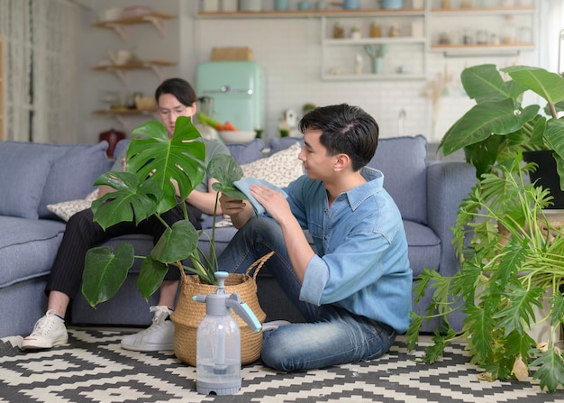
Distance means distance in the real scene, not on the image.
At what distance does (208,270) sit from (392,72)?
5548mm

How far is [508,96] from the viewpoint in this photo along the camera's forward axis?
10.5 feet

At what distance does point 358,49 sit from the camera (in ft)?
26.0

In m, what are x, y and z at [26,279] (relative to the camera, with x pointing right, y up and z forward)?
(-1.02, -0.31, 3.02)

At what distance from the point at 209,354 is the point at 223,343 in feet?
0.21

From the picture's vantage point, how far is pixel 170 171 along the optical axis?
256 centimetres

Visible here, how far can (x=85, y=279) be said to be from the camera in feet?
8.53

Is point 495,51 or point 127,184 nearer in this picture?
point 127,184

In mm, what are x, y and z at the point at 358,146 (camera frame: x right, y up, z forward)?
(262, 189, 2607)

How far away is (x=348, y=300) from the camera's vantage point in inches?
103

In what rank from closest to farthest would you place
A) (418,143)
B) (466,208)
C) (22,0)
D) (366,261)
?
(366,261) → (466,208) → (418,143) → (22,0)

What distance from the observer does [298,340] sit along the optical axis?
99.8 inches

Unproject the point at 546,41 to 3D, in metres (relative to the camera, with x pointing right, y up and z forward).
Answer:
(2.68, 1.63, 7.68)

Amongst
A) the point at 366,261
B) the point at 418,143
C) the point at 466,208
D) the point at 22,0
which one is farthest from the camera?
the point at 22,0

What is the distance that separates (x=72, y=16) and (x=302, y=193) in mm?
6127

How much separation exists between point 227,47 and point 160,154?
5.57 meters

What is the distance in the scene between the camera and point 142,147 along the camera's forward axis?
2.59m

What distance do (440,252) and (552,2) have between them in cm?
537

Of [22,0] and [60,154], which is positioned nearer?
[60,154]

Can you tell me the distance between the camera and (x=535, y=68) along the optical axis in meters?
2.86

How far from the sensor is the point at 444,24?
779 centimetres

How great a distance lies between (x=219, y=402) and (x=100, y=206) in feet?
2.46

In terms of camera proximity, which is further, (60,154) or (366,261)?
(60,154)
